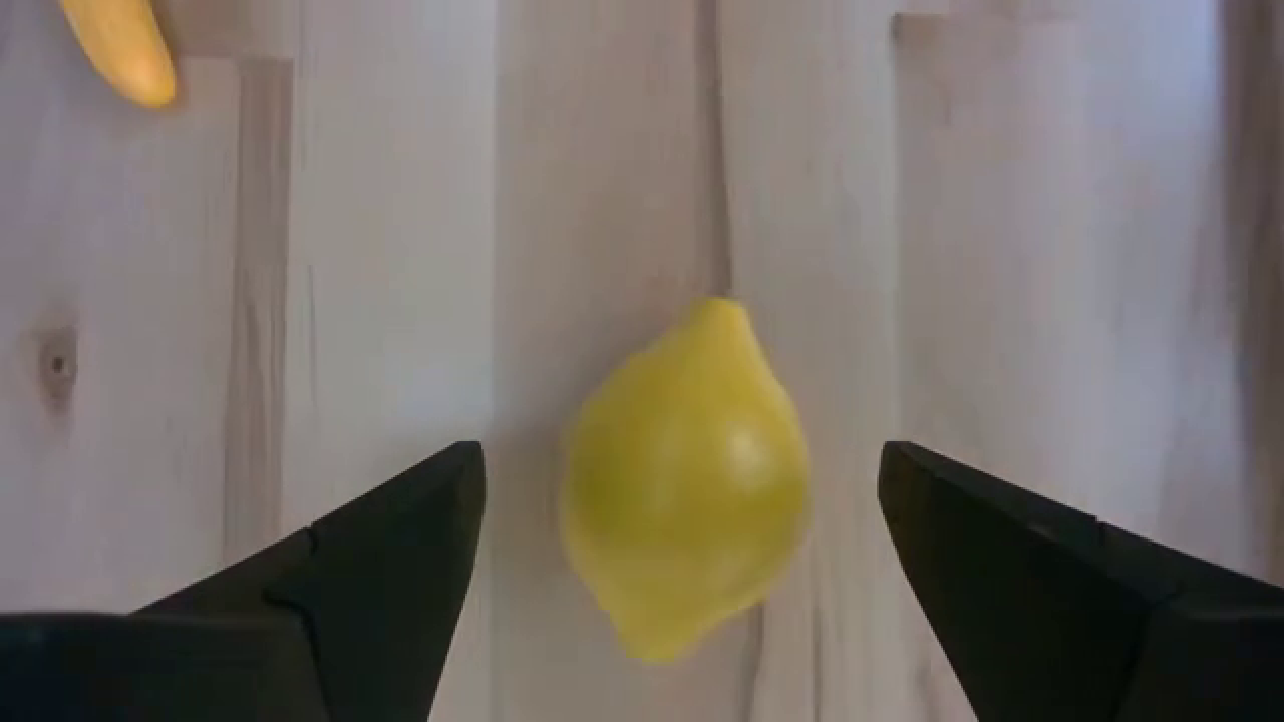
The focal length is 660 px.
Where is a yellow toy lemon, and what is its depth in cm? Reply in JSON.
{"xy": [685, 478], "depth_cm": 10.1}
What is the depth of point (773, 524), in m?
0.10
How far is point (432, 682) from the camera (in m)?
0.09
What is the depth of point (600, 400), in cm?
11.6
